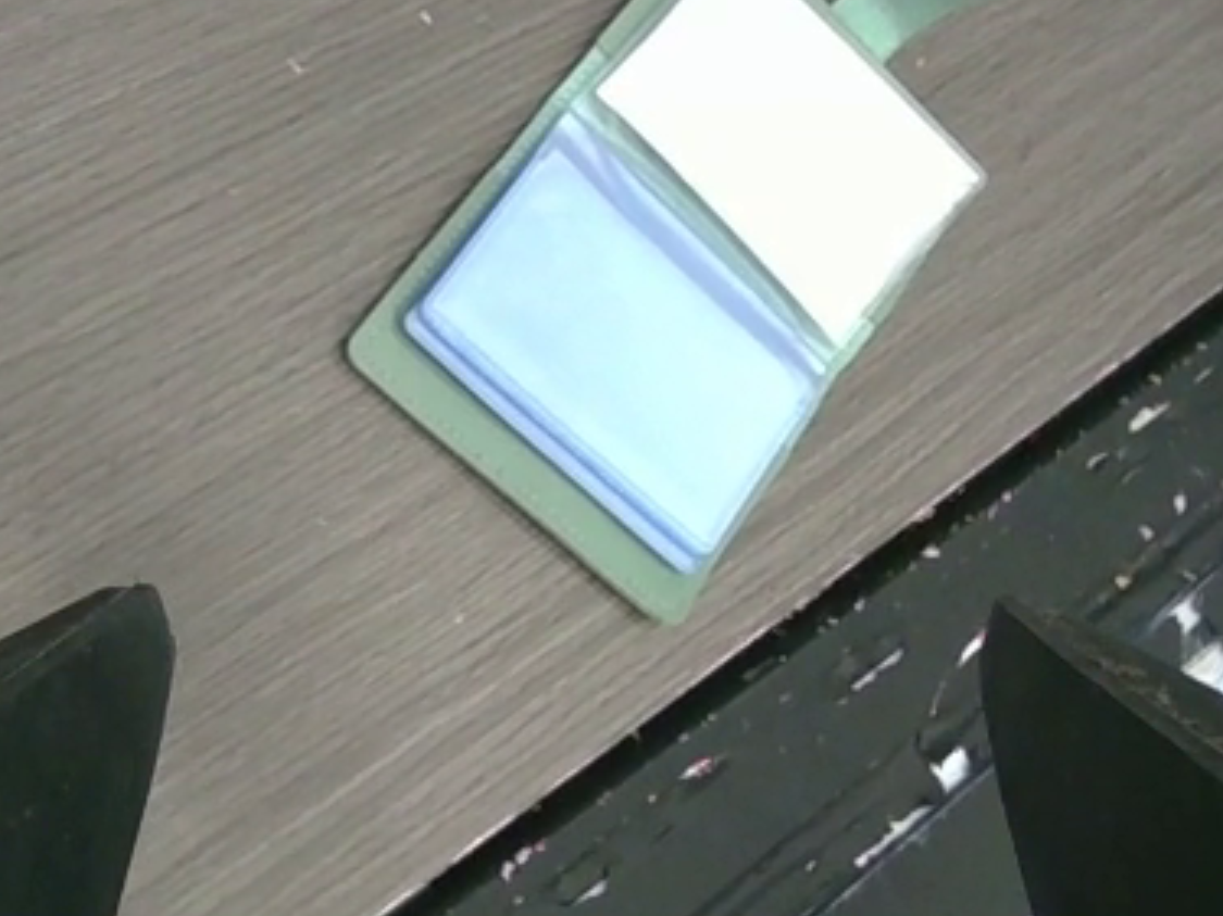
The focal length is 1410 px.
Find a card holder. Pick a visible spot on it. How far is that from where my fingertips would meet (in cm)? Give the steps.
Where the fingertips would meet: at (566, 621), depth ≈ 14.9 cm
Card holder: at (621, 327), depth ≈ 33.6 cm
Forward = object depth - fingertip depth = 33.6 - 14.9 = 18.7 cm
Right of the fingertips ≈ 0.9 cm
Down from the fingertips ≈ -4.7 cm
Straight-line distance = √(forward² + right² + down²) = √(18.7² + 0.9² + (-4.7)²) = 19.3 cm
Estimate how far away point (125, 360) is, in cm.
29.7
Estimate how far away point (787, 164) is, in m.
0.353
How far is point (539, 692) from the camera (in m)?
0.332
